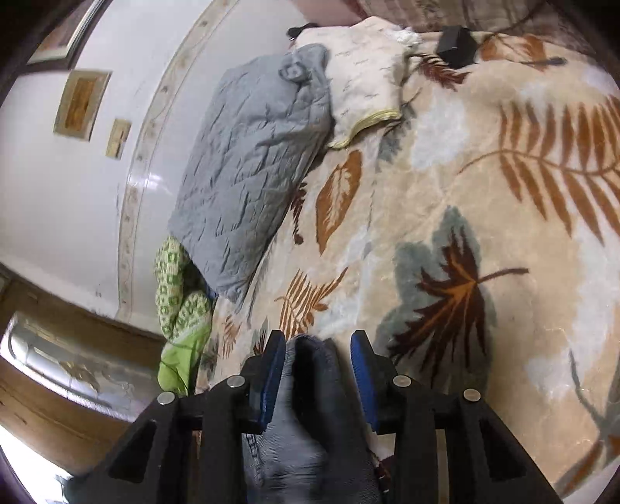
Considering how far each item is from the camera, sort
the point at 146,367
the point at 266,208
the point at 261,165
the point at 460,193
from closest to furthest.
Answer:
the point at 460,193 → the point at 261,165 → the point at 266,208 → the point at 146,367

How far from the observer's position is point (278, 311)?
41.0cm

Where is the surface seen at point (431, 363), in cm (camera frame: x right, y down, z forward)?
(8.5, 6.5, 14.9)

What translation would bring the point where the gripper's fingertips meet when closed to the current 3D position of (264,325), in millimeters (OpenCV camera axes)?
(-96, 62, 310)

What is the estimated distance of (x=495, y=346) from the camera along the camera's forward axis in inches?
4.42

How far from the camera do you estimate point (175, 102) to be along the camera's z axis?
0.603 metres

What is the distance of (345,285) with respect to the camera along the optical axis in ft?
0.875

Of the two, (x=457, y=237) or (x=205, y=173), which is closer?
(x=457, y=237)

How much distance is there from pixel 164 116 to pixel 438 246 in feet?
3.276

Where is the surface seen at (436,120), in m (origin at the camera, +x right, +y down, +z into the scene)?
(0.137, -0.172, 0.201)

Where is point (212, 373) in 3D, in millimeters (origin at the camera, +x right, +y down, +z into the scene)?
(-345, 335, 701)

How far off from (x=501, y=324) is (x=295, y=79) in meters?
0.443

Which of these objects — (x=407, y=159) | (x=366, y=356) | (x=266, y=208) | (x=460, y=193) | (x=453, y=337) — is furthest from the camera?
(x=266, y=208)

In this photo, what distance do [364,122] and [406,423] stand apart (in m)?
0.359

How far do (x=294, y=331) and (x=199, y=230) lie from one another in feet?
1.397

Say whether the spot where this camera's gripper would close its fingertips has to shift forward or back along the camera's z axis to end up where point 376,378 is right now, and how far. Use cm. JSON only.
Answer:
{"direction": "back", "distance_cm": 4.8}

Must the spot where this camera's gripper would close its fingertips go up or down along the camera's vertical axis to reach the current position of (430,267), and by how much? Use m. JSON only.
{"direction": "up", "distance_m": 0.042}

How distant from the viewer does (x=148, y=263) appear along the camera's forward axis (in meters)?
1.012

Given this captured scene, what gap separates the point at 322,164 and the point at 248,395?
44.2cm

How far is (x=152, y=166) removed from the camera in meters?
0.734

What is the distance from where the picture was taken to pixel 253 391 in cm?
7.5

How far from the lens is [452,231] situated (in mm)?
166

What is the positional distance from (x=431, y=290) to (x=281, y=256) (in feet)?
1.135

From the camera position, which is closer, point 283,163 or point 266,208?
point 283,163

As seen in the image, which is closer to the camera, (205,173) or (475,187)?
(475,187)

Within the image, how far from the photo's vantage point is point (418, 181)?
20.8cm

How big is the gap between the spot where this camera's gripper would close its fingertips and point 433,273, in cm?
10.8
